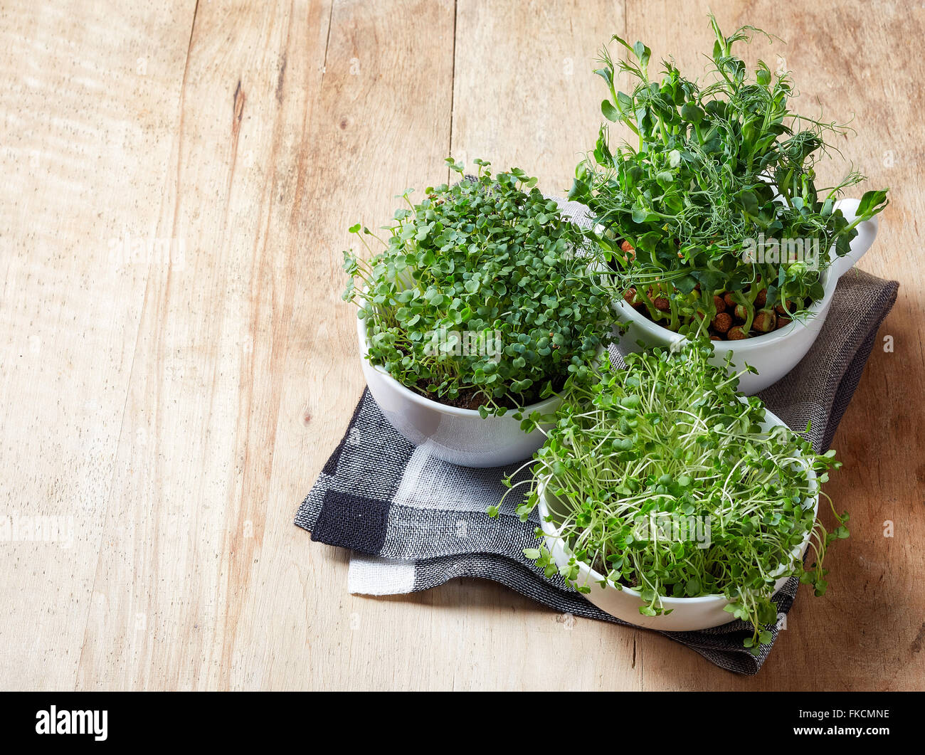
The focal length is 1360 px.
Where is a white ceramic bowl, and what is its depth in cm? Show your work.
Position in the image: (632, 598)
Endpoints: (579, 584), (801, 556)
Size in the image = √((801 - 579)² + (584 - 556)²) = 224 px
Real size ≈ 9.7 cm
Depth = focal length × real size / size in the image = 1360 × 9.7 / 224 = 58.9 cm
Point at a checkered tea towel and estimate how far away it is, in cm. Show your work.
Position in the image: (452, 502)
Endpoints: (314, 539), (845, 404)
Size in the image = √((845 - 314)² + (539 - 404)²) = 548 px
Real size ≈ 26.7 cm
Depth = focal length × real size / size in the image = 1360 × 26.7 / 548 = 66.3 cm
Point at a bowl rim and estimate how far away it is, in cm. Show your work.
Position in the image: (669, 600)
Endpoints: (551, 549), (817, 516)
Size in the image = √((817 - 551)² + (549 - 516)²) = 268 px
Real size ≈ 11.4 cm
Depth = focal length × real size / size in the image = 1360 × 11.4 / 268 = 57.9 cm
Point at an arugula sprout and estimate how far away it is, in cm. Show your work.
Position in the image: (681, 484)
Endpoints: (556, 423), (822, 558)
Size in the image = √((822 - 556)² + (558 - 423)²) = 298 px
Real size ≈ 12.9 cm
Depth = focal length × real size / size in the image = 1360 × 12.9 / 298 = 58.9 cm
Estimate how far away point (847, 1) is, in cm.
87.5
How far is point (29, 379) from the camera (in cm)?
72.8
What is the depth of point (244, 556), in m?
0.67
